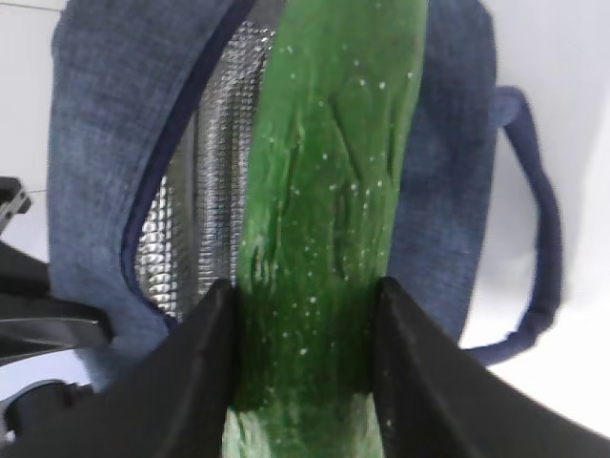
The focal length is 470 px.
What is the distance between the spot at (594,212) and the spot at (275,164), measured point to point (inches)? Just the number. 8.0
What is the depth value of the spot at (594,212) (inches)? Just the number. 9.3
What's the z-distance of the spot at (559,382) from the camera (inches)? Just the number. 10.2
Looking at this photo, what's the depth of the spot at (275,164) (inches)? Just the number. 4.0
Does the spot at (416,442) or the spot at (596,291) sit farther from the camera? spot at (596,291)
How far does the camera sit from the spot at (485,306) (inches)? Just the number. 11.3
Depth estimate for the spot at (269,134), please. I need it in inches. Just the number. 4.1
